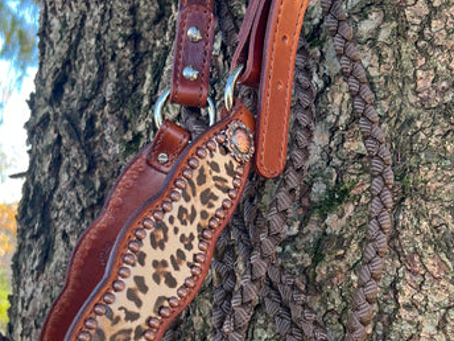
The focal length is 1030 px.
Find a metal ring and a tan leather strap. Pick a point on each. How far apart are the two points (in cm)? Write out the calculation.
Metal ring: at (165, 102), depth ≈ 72.0 cm
Tan leather strap: at (137, 271), depth ≈ 59.8 cm
Gap in the image plane ≈ 11.6 cm
Depth gap = 72.0 - 59.8 = 12.2 cm
Straight-line distance = √(gap in the image plane² + depth gap²) = √(11.6² + 12.2²) = 16.8 cm
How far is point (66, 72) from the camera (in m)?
0.849
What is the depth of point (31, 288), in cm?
86.1
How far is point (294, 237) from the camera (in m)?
0.667
